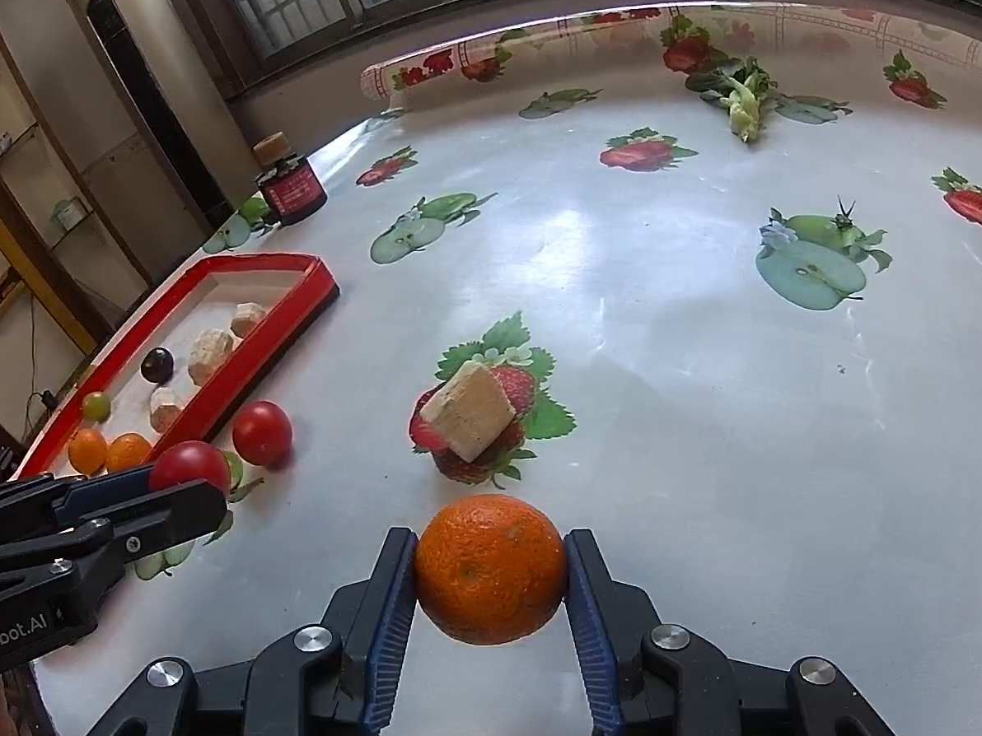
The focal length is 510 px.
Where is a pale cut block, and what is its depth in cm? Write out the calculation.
Position in the image: (471, 407)
Edge pixels: (443, 439), (498, 382)
Apparent size = sqrt((498 - 443)^2 + (439 - 382)^2) = 79 px
Actual size: about 3.0 cm
Depth = focal length * actual size / apparent size = 510 * 3.0 / 79 = 19.4 cm
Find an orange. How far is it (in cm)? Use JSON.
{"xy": [489, 560], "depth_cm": 10.5}
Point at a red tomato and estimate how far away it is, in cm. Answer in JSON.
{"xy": [260, 430], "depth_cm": 22.7}
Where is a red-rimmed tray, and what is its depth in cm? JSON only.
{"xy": [251, 281], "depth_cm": 38.5}
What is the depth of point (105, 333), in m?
1.698
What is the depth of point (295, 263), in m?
0.333
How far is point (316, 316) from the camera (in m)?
0.321
